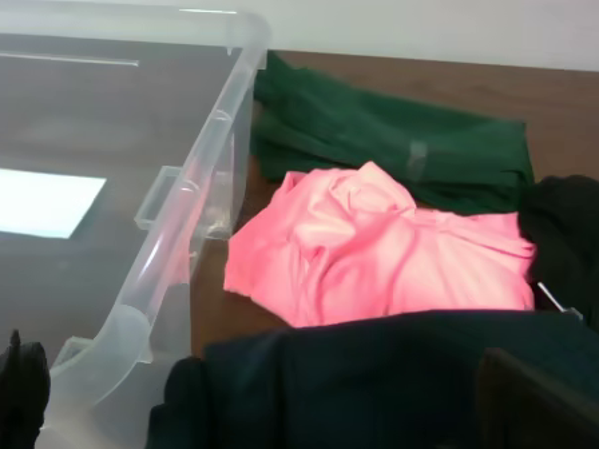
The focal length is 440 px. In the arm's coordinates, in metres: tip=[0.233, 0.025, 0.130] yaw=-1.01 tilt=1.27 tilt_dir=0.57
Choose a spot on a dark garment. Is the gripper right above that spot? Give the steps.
Dark garment: pixel (399, 384)
Where the gripper would land: below the picture
Error right in the picture ≈ 0.057 m
Error up in the picture ≈ 0.048 m
Picture right, in the arm's axes = (cos(yaw), sin(yaw)) = (cos(-1.01), sin(-1.01)) = (0.532, -0.847)
Picture up, in the arm's axes = (-sin(yaw), cos(yaw)) = (0.847, 0.532)
Move = error right · picture right + error up · picture up = 0.057 · (0.532, -0.847) + 0.048 · (0.847, 0.532) = (0.071, -0.023) m
Target = tip + move = (0.233, 0.025) + (0.071, -0.023) = (0.304, 0.002) m
Length of the move = √(0.071² + (-0.023)²) = 0.075 m
Lined up (within 0.02 m)? 0.075 ≥ 0.02, so no
